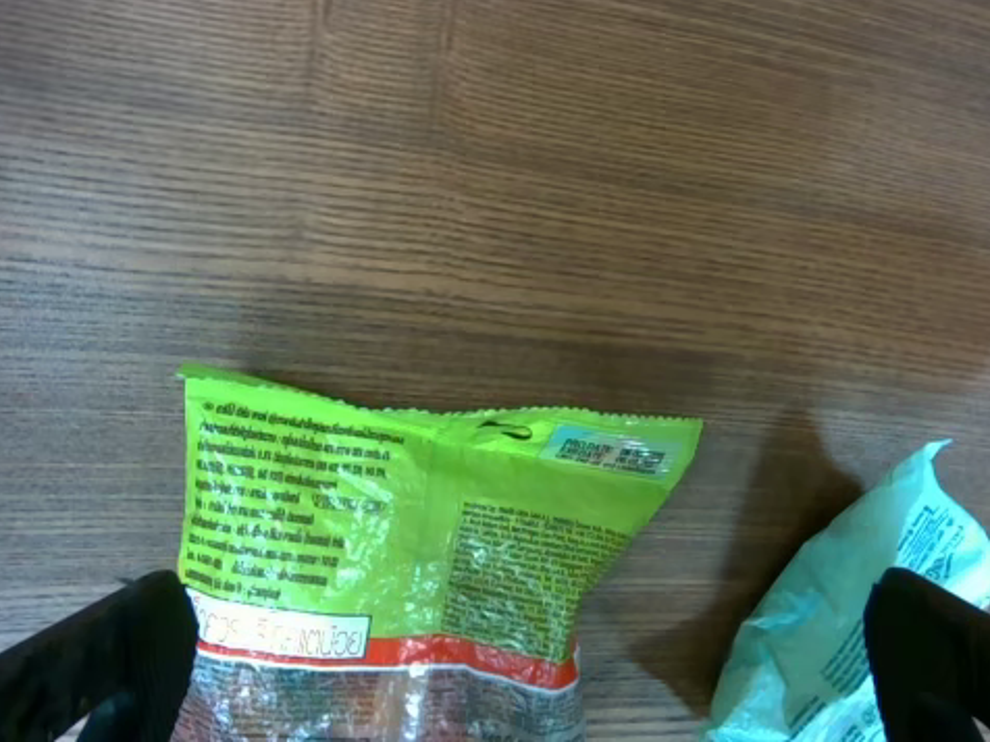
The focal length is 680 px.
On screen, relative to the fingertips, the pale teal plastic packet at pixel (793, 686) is lower.
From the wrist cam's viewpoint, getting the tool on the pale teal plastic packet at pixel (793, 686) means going down.
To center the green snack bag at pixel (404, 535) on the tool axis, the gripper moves 1.3 inches to the left and 1.8 inches down.
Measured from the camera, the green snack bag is 7.1 inches away.
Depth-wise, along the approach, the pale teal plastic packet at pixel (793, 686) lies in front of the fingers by 3.0 inches.
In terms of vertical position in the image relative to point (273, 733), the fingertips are further up.
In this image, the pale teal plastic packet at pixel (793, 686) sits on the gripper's right.
